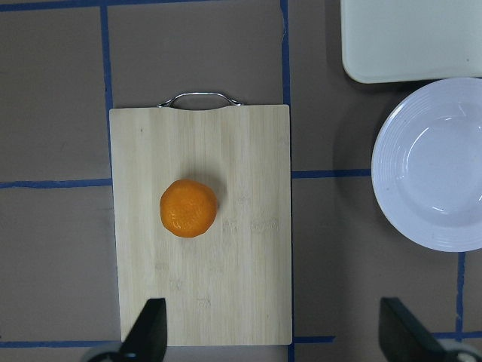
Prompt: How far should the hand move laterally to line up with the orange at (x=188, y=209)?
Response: left by 3.1 inches

